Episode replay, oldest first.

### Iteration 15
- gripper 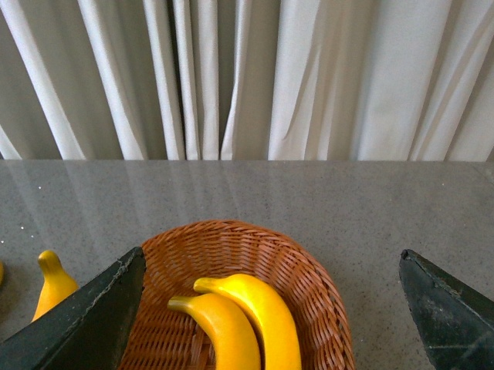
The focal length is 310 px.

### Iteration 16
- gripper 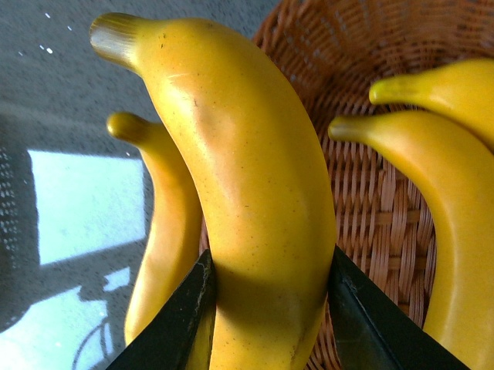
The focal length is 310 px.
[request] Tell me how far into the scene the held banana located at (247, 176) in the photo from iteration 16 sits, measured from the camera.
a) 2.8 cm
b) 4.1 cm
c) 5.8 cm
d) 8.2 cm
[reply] d) 8.2 cm
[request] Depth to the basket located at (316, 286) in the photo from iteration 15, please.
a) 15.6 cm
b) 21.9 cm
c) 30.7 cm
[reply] c) 30.7 cm
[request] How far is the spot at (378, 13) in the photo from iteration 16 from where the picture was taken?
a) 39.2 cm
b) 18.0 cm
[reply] b) 18.0 cm
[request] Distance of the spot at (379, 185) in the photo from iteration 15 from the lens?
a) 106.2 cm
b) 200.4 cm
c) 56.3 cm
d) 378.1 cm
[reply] c) 56.3 cm
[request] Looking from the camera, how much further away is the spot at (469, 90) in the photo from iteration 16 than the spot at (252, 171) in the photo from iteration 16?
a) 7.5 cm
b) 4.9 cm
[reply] a) 7.5 cm
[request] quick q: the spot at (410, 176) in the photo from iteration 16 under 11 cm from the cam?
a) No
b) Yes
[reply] a) No
